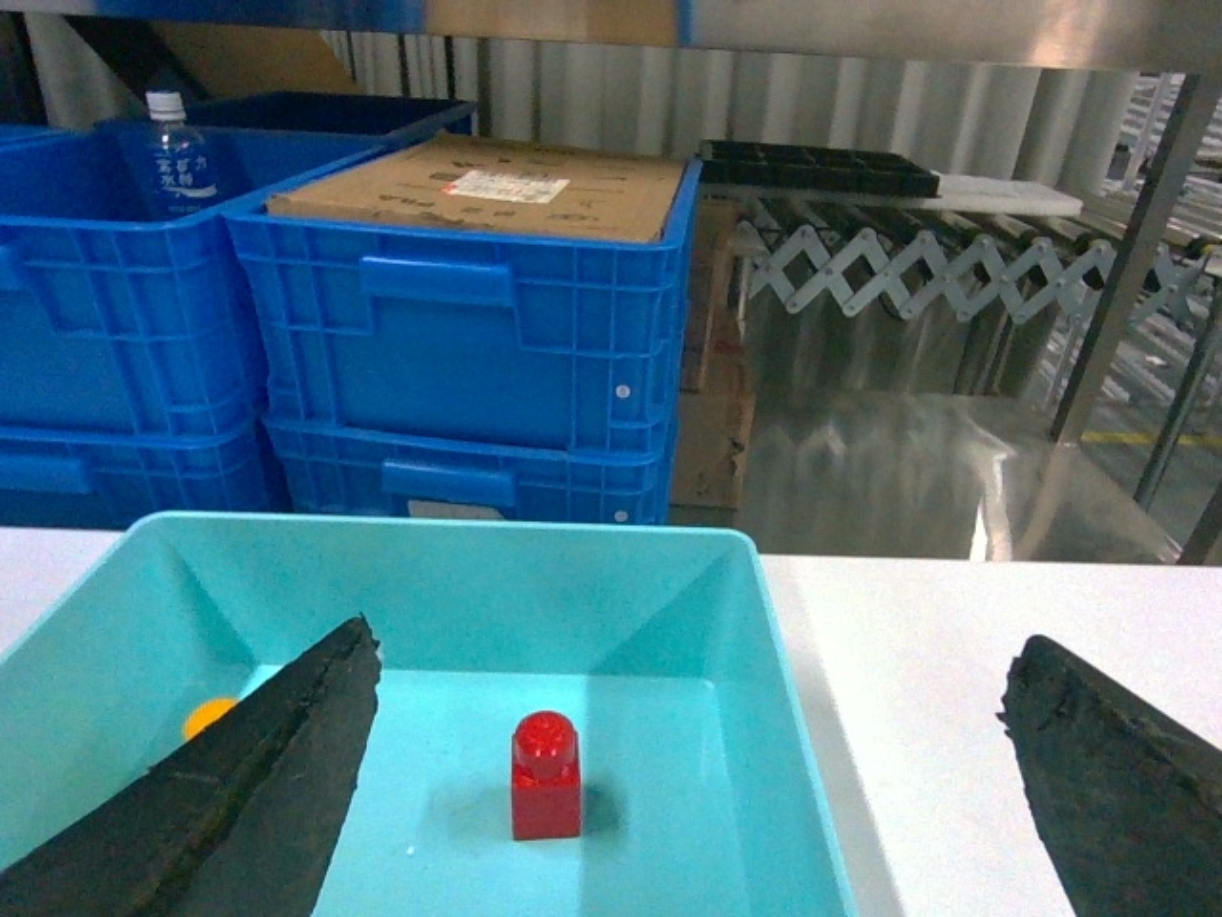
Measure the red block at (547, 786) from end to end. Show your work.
Actual span ≈ 5.9 cm
Edge pixels: (547, 711), (547, 837)
Apparent span = 837 − 711 = 126 px
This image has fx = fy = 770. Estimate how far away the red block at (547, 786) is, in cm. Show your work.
Distance = focal length × actual span / apparent span = 770 × 5.9 / 126 = 36.1 cm
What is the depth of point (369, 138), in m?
0.844
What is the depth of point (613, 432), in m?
0.565
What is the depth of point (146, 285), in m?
0.507
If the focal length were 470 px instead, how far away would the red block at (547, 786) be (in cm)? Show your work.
Distance = focal length × actual span / apparent span = 470 × 5.9 / 126 = 22.0 cm
